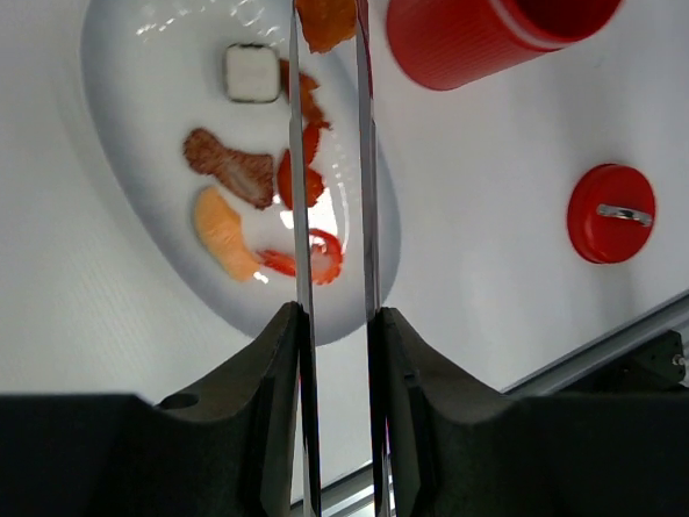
Question: hey which is further back, the white oval plate at pixel (129, 113) or the surface at (504, 392)
A. the surface at (504, 392) B. the white oval plate at pixel (129, 113)
Answer: A

Question: checking depth order, the surface at (231, 377) or the surface at (604, 174) nearer the camera?
A. the surface at (604, 174) B. the surface at (231, 377)
Answer: B

Question: camera to the surface at (603, 385) distance pls
A. 0.11 meters B. 0.24 meters C. 0.52 meters
Answer: C

Question: How much farther into the scene does the surface at (605, 235) lie than the surface at (165, 327)?
A. 0.01 meters B. 0.02 meters C. 0.10 meters D. 0.05 meters
Answer: C

Question: Camera-to-surface at (646, 367) range?
A. 1.38 meters B. 0.86 meters C. 0.33 meters D. 0.53 meters
Answer: D

Question: From the white oval plate at pixel (129, 113), how far is the surface at (605, 235)?
A. 0.46 meters B. 0.94 meters C. 0.66 meters D. 1.35 meters
Answer: A

Question: Between the surface at (646, 367) and the surface at (504, 392), what's the distance?
A. 0.11 meters B. 0.19 meters
Answer: B

Question: If I drew a straight line from the surface at (603, 385) to the surface at (165, 327), how long would it be?
A. 0.27 meters B. 0.48 meters
Answer: B

